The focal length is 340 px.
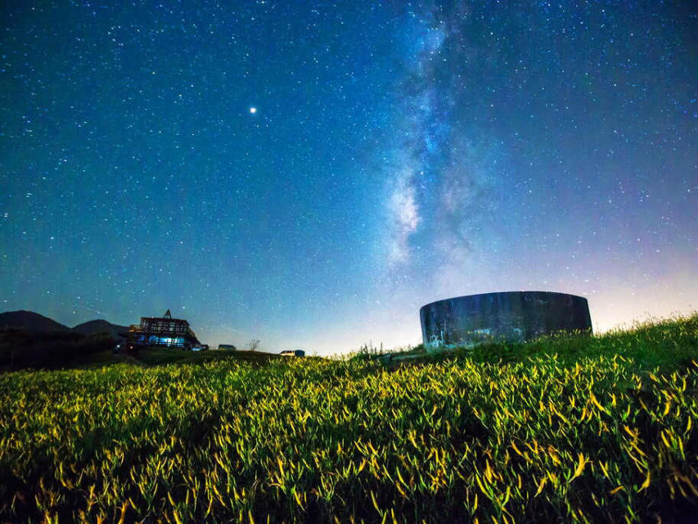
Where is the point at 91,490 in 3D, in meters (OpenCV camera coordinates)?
(-1.72, 1.52, 2.25)

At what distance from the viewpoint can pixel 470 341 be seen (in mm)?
11086

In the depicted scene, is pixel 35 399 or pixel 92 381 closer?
pixel 35 399

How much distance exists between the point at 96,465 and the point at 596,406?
14.1ft

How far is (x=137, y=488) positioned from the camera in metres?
2.63

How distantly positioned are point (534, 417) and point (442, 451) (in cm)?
98

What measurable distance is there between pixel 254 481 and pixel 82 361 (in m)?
18.6

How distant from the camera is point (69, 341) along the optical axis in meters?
18.4

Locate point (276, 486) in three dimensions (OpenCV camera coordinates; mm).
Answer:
(-452, 1415, 2145)

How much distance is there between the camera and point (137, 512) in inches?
88.4

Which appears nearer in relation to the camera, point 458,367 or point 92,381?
point 458,367

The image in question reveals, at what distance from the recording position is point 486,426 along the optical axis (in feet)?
8.87

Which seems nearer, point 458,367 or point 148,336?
point 458,367

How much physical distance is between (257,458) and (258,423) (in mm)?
850

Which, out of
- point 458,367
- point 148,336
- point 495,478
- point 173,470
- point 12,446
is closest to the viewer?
point 495,478

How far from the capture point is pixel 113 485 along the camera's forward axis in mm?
2458

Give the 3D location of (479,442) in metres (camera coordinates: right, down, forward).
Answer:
(0.91, 1.27, 2.42)

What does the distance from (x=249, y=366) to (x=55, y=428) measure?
5.23 metres

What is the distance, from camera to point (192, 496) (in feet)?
7.94

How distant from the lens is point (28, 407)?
572 cm

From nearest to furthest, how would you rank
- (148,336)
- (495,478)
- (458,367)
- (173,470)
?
(495,478), (173,470), (458,367), (148,336)

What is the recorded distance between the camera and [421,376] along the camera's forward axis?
15.9ft

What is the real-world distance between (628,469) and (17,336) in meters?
25.0
